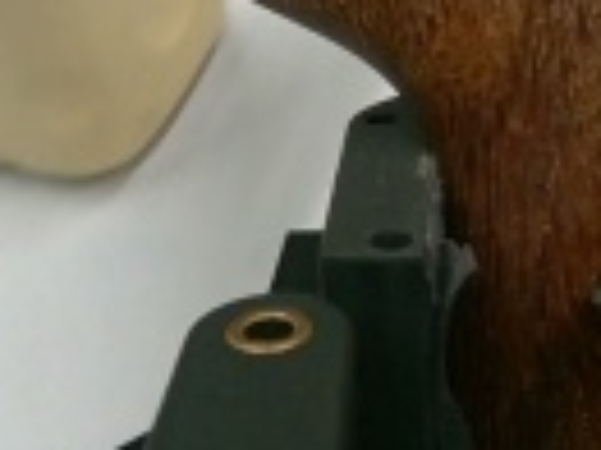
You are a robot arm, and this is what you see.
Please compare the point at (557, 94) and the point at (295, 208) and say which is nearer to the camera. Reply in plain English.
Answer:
Comparing the point at (557, 94) with the point at (295, 208), the nearer to the camera is the point at (557, 94).
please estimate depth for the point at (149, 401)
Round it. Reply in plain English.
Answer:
The distance between the lens and the point at (149, 401) is 9 in.
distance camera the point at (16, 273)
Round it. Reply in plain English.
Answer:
The point at (16, 273) is at a depth of 10 in.
